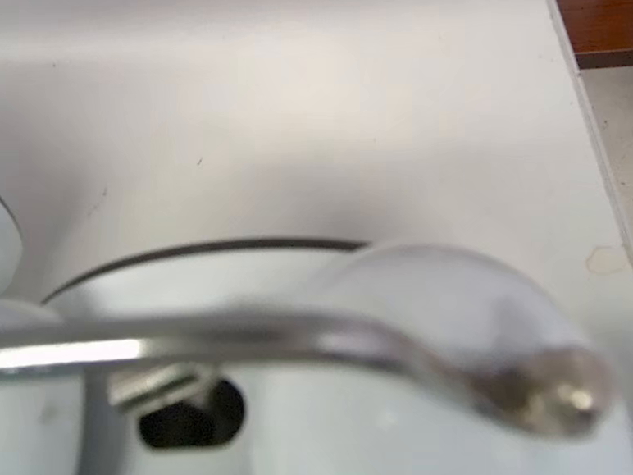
Between the surface at (332, 21) and the surface at (468, 174), the one closer to the camera is the surface at (468, 174).
Between the surface at (8, 39) and the surface at (345, 128), the one closer to the camera is the surface at (345, 128).
Straight-line distance, the surface at (2, 57) to the surface at (195, 29): 8.2 centimeters.
